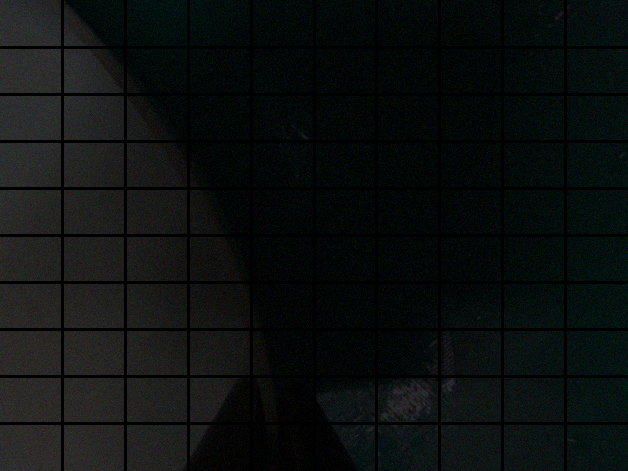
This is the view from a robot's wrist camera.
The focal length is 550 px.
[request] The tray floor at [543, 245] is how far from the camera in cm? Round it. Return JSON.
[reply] {"estimate_cm": 9}
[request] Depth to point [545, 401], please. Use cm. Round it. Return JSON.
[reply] {"estimate_cm": 10}
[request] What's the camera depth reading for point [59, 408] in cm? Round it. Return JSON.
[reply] {"estimate_cm": 11}
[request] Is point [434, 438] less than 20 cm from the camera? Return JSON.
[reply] {"estimate": true}
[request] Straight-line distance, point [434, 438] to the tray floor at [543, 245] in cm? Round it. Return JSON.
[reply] {"estimate_cm": 4}
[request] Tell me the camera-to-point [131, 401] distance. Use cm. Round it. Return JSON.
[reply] {"estimate_cm": 11}
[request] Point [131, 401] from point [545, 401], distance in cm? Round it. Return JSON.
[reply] {"estimate_cm": 8}
